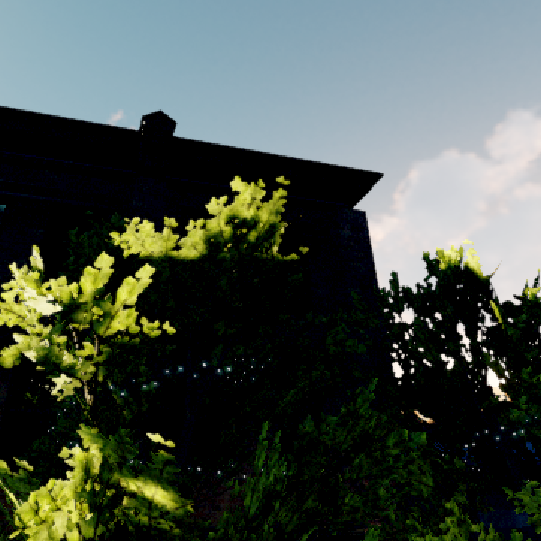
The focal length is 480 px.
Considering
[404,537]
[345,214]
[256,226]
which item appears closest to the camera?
[256,226]

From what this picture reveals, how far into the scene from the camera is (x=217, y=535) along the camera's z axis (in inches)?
181

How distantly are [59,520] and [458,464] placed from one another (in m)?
5.88

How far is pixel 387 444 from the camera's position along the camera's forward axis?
498 cm

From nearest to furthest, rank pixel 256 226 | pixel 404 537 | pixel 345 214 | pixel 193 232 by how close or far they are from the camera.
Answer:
1. pixel 193 232
2. pixel 256 226
3. pixel 404 537
4. pixel 345 214

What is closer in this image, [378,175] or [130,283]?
[130,283]

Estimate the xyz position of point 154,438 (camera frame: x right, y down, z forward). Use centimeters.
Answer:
(-87, 119, 368)

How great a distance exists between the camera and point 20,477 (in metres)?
4.46

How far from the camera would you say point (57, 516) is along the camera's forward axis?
146 inches

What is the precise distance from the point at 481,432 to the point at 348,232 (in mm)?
5025

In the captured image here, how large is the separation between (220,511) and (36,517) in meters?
5.91

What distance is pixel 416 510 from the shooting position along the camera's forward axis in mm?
7471

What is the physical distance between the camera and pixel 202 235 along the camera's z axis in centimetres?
595

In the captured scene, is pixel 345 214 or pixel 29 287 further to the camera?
pixel 345 214

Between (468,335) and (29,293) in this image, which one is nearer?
(29,293)

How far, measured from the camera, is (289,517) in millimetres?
4719

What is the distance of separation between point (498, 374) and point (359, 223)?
5.41 m

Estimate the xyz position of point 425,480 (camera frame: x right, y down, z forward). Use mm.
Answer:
(2162, 2895, 7594)

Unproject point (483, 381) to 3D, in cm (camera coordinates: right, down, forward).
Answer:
(350, 174, 865)

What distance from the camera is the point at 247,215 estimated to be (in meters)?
6.15

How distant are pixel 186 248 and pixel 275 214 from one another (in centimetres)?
129

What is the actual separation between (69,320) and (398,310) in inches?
238

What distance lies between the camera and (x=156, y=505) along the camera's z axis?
409 centimetres
